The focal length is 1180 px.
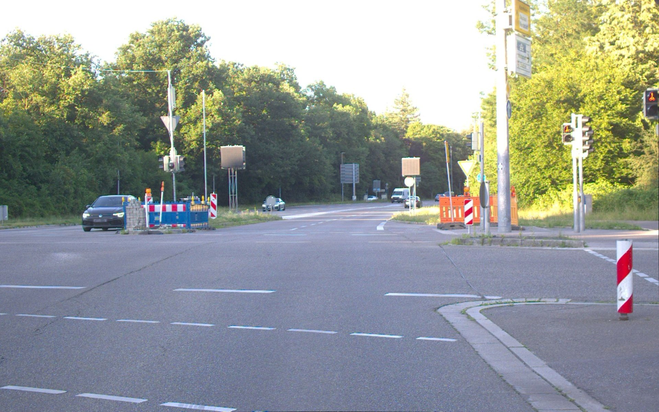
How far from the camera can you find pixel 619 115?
61358mm

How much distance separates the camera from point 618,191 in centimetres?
5392

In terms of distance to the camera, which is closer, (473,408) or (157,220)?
(473,408)

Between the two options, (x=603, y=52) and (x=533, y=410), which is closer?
(x=533, y=410)

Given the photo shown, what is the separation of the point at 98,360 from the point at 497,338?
12.6 feet

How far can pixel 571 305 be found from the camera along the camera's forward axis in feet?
46.1

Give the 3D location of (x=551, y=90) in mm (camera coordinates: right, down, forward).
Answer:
(11861, -5851, 62287)

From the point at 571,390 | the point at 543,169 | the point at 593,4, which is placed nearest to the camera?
the point at 571,390

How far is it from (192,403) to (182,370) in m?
1.42

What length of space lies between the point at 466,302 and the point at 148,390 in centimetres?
640

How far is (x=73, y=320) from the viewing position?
12.9 metres

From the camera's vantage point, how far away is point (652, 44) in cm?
6665

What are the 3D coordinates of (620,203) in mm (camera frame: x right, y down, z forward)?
(13297, 68, 53346)

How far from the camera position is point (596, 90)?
62.4 metres

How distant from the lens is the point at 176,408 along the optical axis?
7911 mm

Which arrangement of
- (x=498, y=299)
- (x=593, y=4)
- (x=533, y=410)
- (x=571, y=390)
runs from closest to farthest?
(x=533, y=410) < (x=571, y=390) < (x=498, y=299) < (x=593, y=4)

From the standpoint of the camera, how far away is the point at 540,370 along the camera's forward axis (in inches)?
375

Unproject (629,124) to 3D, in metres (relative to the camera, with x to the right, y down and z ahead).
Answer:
(16.85, -4.31, 65.60)

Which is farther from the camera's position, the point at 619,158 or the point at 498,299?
the point at 619,158

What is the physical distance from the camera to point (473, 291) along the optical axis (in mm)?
15501

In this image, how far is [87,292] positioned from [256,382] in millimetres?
8043

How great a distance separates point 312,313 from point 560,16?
6899 centimetres

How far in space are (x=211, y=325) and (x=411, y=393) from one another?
412cm
